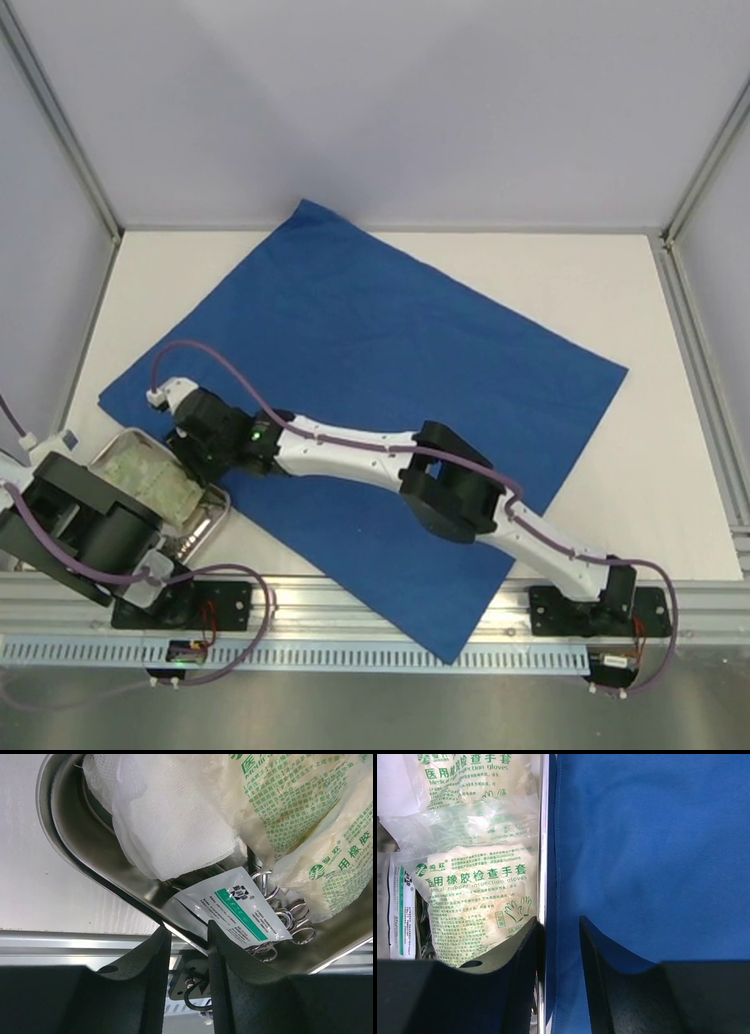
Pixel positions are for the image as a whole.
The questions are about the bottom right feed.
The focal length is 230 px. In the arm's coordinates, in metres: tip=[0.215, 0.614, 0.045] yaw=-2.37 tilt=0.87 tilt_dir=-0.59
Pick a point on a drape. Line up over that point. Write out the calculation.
Drape: at (651, 859)
Going straight down, the gripper lands at: (563, 921)
Gap right in the picture ~ 0.058 m
Gap up in the picture ~ 0.043 m
Picture right, in the arm's axes = (cos(yaw), sin(yaw)) = (cos(-2.37), sin(-2.37)) = (-0.717, -0.697)
Picture up, in the arm's axes = (-sin(yaw), cos(yaw)) = (0.697, -0.717)
Move = gap right * picture right + gap up * picture up = 0.058 * (-0.717, -0.697) + 0.043 * (0.697, -0.717) = (-0.012, -0.071) m
New position = tip + move = (0.215, 0.614) + (-0.012, -0.071) = (0.203, 0.543) m
Distance to move = sqrt((-0.012)**2 + (-0.071)**2) = 0.072 m
Lined up before moving (within 0.02 m)? 0.072 >= 0.02, so no
